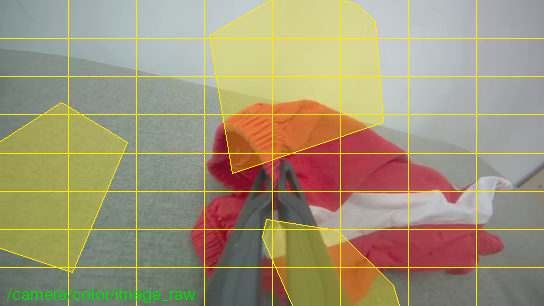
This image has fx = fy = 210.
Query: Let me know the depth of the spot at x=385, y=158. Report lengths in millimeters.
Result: 149 mm
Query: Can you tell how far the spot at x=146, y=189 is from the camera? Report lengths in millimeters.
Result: 158 mm
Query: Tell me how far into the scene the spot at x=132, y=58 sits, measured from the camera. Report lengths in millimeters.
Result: 435 mm
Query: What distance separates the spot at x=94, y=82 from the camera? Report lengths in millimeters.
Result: 253 mm
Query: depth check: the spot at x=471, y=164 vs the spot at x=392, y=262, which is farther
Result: the spot at x=471, y=164
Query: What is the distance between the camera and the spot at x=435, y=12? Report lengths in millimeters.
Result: 457 mm
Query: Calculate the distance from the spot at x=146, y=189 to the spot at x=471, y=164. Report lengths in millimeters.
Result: 637 mm
